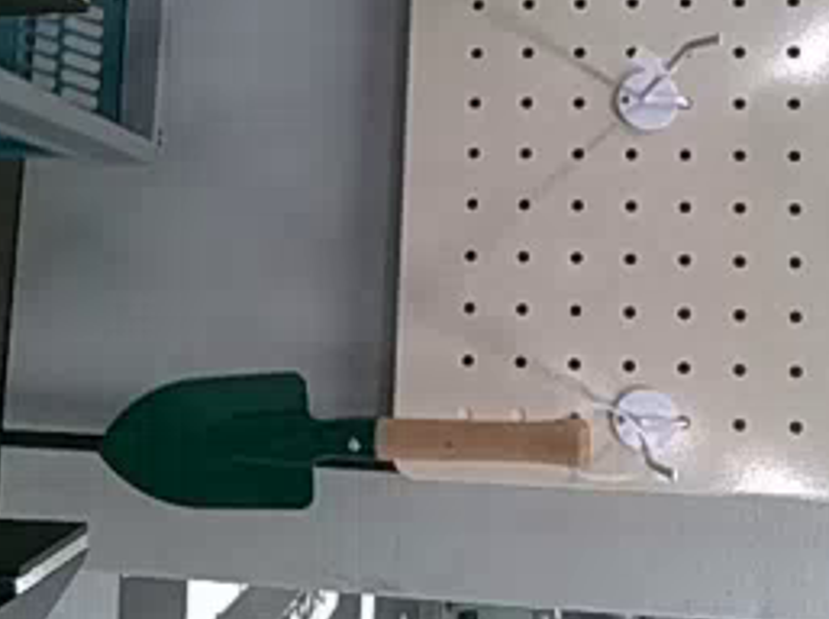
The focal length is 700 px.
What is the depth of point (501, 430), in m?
0.290
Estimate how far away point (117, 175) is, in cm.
44.7
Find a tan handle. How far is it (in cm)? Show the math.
Location: (553, 443)
Opposite edges: (379, 443), (588, 443)
Apparent size = 588 - 379 = 209 px
Actual size: about 8.6 cm
Depth = focal length * actual size / apparent size = 700 * 8.6 / 209 = 28.8 cm
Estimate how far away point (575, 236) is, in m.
0.384
